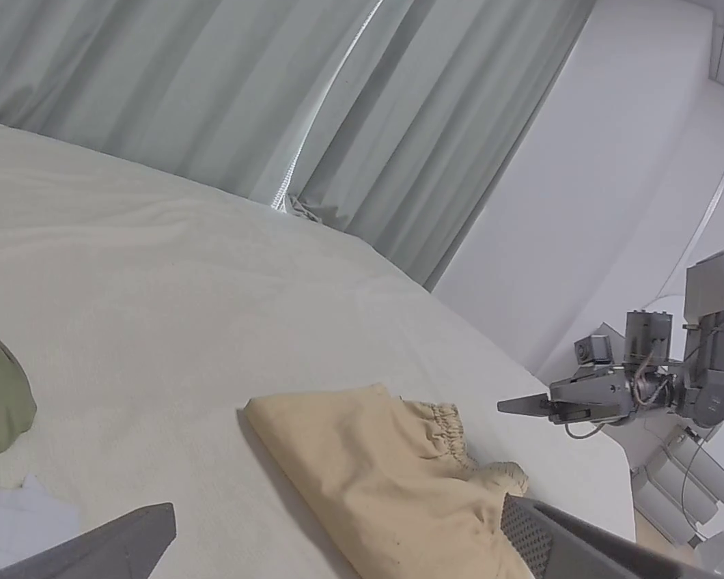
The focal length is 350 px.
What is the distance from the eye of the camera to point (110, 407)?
0.21 m

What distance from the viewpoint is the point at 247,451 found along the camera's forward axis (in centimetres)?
25.1

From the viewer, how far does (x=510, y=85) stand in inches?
70.71

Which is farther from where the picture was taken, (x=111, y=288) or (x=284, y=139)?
(x=284, y=139)

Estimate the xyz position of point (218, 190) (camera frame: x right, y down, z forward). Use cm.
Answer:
(-47.4, -34.0, 112.4)

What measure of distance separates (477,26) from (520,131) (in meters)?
0.83

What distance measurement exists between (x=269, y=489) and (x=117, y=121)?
1.11 meters

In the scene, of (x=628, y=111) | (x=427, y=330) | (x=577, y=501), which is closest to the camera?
(x=577, y=501)

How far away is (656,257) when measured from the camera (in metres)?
2.13

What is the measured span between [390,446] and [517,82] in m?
2.18

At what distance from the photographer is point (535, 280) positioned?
2.06 m

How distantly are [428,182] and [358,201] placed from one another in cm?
43.2

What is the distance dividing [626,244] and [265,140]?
97.03 inches

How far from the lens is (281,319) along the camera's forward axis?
494 mm

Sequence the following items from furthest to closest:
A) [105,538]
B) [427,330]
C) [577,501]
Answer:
[427,330] → [577,501] → [105,538]

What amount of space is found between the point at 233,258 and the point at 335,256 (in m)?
0.51

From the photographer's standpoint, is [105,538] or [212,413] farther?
[212,413]

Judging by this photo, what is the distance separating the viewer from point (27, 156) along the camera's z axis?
52.5cm

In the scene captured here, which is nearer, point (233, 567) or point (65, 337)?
point (233, 567)

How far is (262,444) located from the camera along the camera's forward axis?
0.877 feet

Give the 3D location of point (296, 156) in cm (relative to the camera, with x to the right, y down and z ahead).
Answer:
(-24.7, -51.6, 132.2)

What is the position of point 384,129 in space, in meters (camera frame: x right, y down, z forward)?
(0.101, -0.690, 1.476)

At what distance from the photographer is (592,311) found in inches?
91.09
